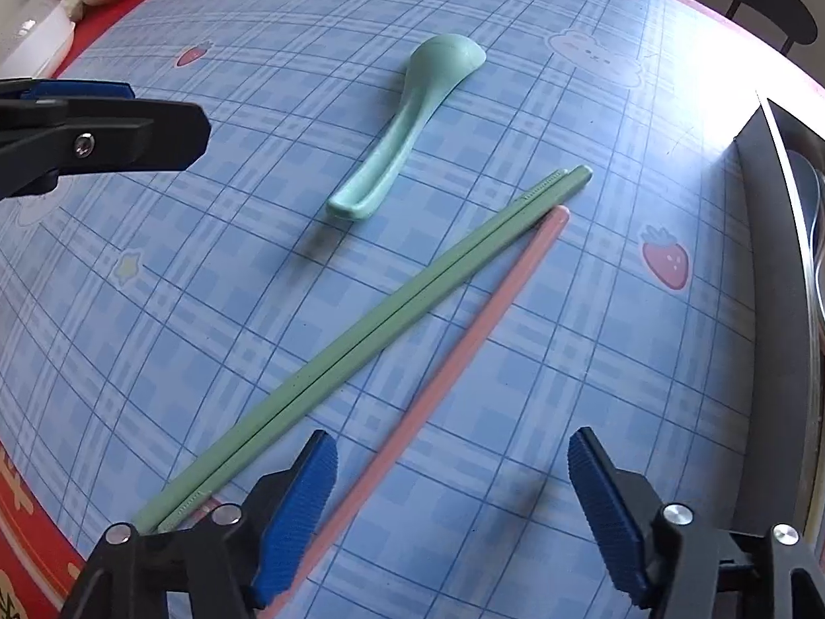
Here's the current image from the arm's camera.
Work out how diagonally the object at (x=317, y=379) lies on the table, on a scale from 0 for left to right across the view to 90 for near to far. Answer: 40°
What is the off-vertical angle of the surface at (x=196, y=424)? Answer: 90°
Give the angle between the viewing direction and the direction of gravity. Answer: 22°
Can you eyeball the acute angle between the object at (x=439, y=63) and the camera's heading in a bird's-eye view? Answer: 30°
